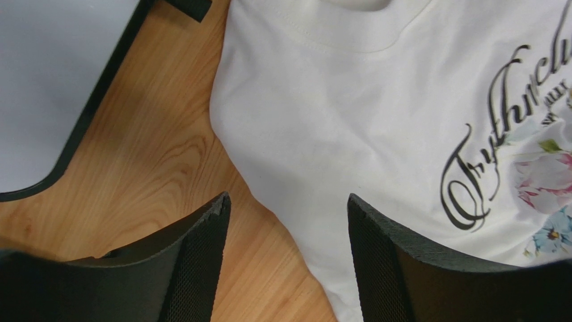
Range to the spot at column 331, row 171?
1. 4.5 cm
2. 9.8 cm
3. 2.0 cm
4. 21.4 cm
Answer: 4
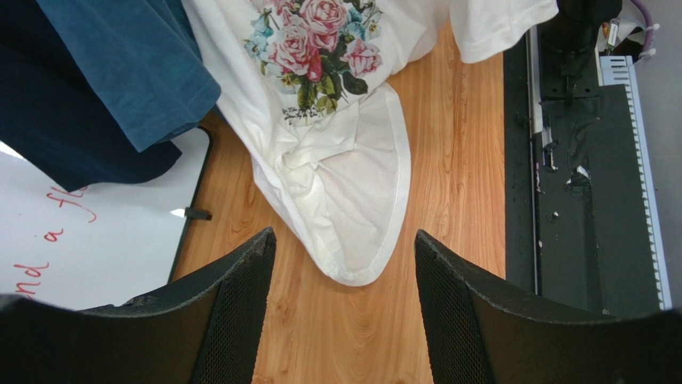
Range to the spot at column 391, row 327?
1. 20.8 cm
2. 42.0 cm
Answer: 2
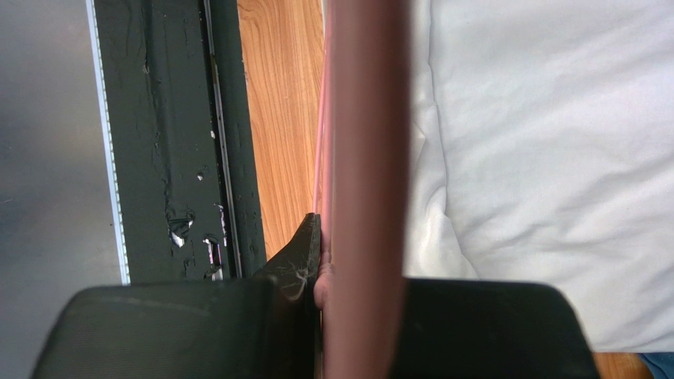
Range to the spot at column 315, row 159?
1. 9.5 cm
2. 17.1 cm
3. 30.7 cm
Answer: 3
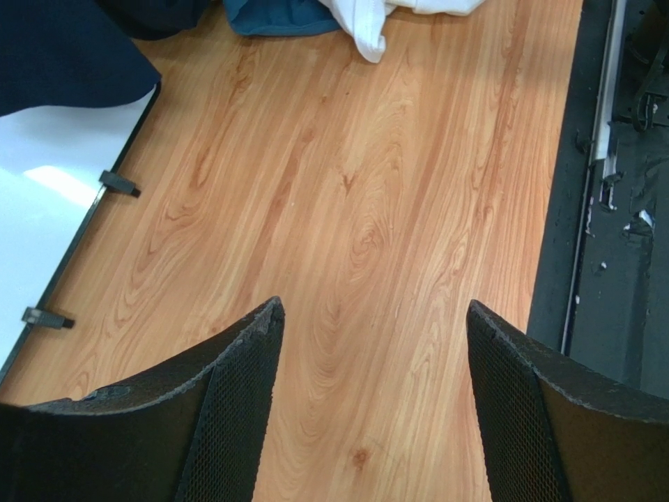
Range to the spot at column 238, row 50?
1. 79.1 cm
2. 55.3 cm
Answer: 2
